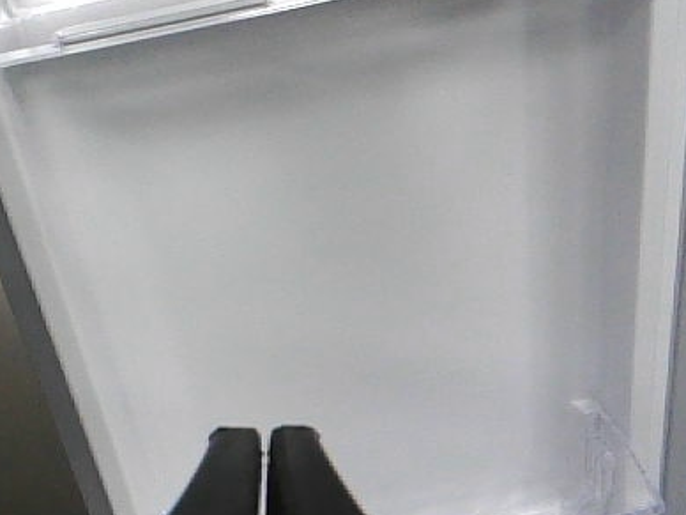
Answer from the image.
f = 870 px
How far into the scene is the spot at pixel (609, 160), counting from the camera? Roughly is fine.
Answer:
17 inches
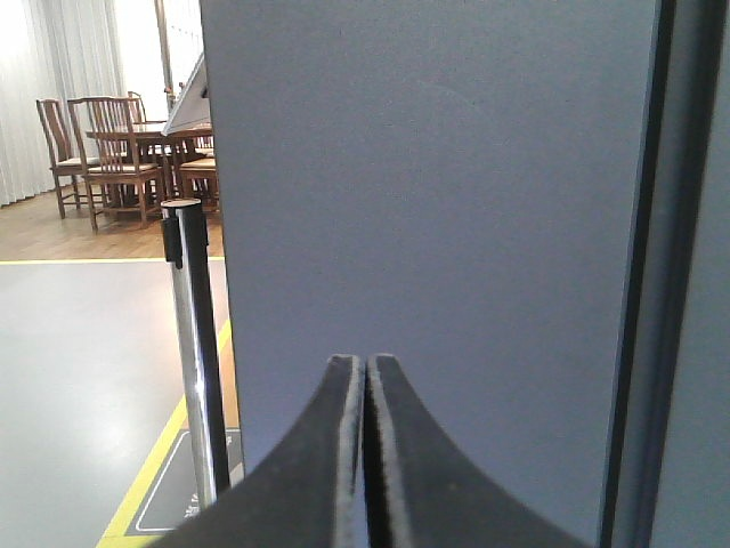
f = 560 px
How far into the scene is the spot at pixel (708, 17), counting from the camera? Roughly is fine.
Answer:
17 inches
